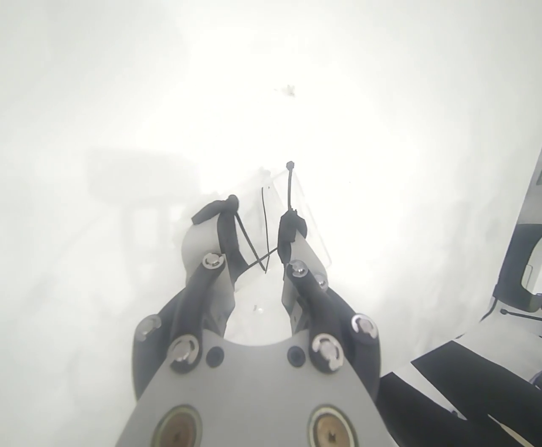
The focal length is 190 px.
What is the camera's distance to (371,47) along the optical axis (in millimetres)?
177

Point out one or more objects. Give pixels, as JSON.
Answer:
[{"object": "black zip tie", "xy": [288, 190]}]

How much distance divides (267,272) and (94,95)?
0.622 ft

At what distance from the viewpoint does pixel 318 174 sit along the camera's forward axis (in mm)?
189

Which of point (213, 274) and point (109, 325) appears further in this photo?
point (109, 325)

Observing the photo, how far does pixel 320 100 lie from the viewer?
17.2 cm

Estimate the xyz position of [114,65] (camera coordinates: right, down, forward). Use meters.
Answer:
(-0.093, -0.100, 0.120)

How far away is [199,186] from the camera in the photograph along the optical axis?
0.15 meters

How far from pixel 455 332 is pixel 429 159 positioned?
14.58 inches

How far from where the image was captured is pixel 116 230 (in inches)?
5.52

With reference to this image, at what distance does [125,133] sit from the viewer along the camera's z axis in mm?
129

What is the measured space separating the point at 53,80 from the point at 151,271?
0.449ft

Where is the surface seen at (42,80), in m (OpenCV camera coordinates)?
(-0.128, -0.083, 0.111)

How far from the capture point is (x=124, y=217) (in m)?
0.14

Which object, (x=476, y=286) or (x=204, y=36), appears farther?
(x=476, y=286)

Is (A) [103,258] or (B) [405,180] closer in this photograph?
(A) [103,258]

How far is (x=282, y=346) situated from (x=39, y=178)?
17.3cm

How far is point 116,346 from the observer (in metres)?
0.16
